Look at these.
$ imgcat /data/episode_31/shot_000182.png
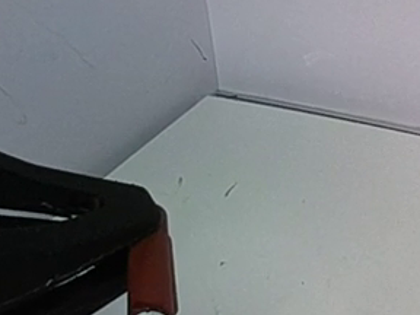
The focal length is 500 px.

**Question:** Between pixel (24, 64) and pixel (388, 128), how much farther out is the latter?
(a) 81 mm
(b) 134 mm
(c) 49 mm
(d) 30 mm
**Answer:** b

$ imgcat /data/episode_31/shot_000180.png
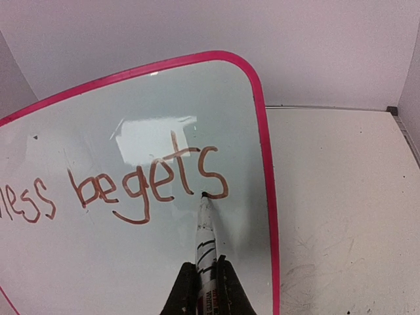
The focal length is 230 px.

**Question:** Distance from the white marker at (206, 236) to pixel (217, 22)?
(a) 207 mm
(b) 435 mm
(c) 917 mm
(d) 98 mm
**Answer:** b

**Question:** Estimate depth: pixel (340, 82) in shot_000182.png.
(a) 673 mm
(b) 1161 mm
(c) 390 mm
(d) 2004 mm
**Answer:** a

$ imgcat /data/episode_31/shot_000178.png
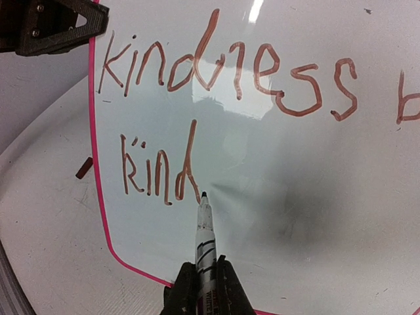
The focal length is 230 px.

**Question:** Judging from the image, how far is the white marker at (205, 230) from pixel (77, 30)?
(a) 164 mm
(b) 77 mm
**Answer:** a

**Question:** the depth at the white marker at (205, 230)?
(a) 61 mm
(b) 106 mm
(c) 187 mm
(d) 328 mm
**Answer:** b

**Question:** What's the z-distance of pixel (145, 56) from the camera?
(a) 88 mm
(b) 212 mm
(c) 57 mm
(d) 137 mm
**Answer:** d

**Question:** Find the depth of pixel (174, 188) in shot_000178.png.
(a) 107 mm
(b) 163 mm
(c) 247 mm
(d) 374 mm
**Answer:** b

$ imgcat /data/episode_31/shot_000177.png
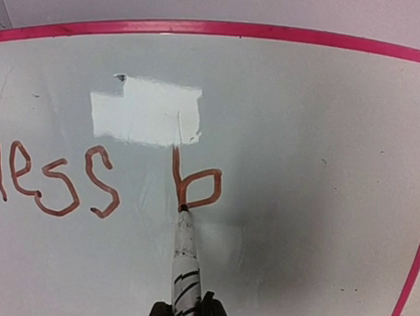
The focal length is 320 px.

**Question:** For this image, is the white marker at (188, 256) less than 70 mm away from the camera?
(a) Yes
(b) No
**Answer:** b

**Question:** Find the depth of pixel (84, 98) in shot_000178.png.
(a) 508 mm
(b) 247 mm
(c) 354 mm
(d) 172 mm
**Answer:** a

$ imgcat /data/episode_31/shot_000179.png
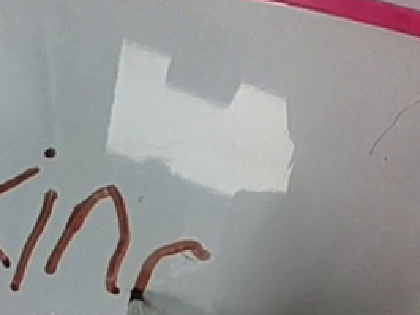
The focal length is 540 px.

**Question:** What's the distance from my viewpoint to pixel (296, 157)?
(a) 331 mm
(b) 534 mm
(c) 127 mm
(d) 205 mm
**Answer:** c

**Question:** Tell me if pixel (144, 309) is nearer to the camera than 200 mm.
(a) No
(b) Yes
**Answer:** b

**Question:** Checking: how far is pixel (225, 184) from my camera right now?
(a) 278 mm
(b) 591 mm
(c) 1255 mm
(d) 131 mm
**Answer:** d

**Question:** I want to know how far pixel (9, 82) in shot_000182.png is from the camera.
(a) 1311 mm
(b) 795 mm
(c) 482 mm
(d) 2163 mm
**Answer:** c

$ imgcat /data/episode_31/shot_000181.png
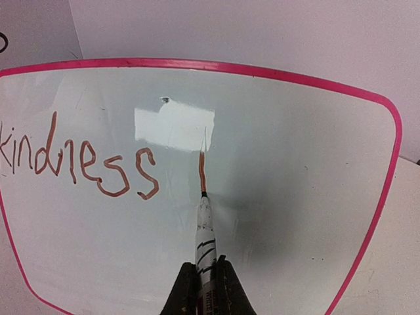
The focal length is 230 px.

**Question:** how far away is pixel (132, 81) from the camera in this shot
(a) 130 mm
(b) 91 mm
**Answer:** a

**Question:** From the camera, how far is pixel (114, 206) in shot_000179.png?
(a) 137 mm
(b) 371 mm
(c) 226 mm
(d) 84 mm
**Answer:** a

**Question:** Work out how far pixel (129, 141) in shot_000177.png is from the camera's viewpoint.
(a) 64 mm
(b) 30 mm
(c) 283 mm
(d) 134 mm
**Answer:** d

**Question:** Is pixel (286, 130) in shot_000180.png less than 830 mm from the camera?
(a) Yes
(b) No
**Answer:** a

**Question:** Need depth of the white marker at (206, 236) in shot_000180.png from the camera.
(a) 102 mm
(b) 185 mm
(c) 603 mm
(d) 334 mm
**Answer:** a

